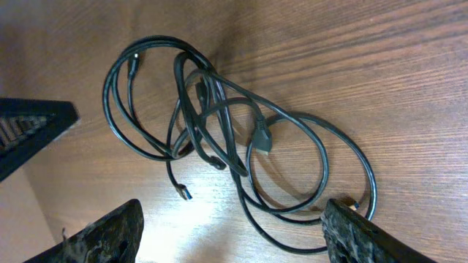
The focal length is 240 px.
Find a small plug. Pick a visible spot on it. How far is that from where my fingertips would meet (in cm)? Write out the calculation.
Where the fingertips would meet: at (231, 217), depth ≈ 9.5 cm
Small plug: at (262, 142), depth ≈ 25.7 cm
Ahead = object depth - fingertip depth = 25.7 - 9.5 = 16.2 cm
Right of the fingertips ≈ 3.3 cm
Down from the fingertips ≈ -2.2 cm
Total distance = √(ahead² + right² + down²) = √(16.2² + 3.3² + (-2.2)²) = 16.7 cm
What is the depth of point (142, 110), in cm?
35.7
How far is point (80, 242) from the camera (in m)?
0.060
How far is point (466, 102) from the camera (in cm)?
16.7
